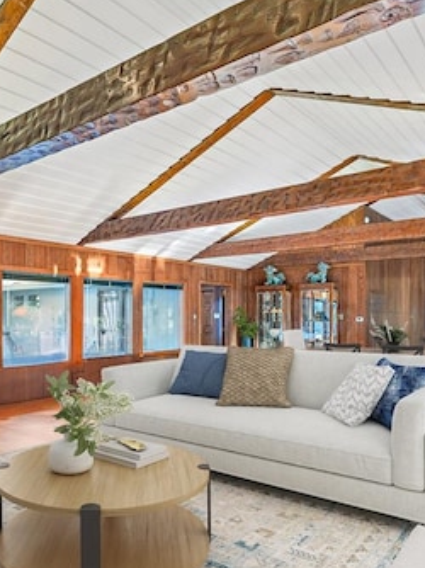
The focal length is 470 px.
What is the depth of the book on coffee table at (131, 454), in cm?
246.1
